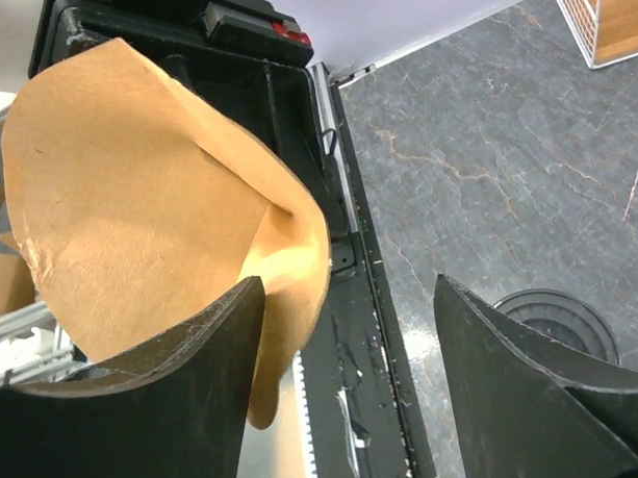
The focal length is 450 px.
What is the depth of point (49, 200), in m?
0.136
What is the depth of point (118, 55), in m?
0.134
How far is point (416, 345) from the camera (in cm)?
55.1
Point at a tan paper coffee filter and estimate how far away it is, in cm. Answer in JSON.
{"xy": [161, 209], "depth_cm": 15.1}
